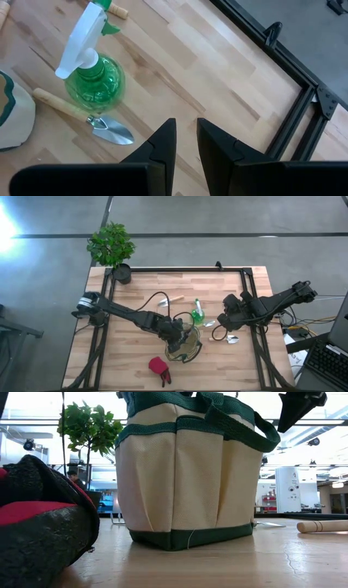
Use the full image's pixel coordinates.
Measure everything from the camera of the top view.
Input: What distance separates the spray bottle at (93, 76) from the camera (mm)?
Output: Somewhere near 223 mm.
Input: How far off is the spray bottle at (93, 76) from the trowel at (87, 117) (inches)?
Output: Looks like 3.6 in.
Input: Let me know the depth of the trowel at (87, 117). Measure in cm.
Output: Roughly 28.2 cm from the viewpoint.
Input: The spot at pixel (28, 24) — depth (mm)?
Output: It's about 313 mm away.
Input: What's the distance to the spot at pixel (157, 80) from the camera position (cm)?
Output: Looks like 34.2 cm.
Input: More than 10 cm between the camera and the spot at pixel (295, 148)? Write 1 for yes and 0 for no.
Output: 1
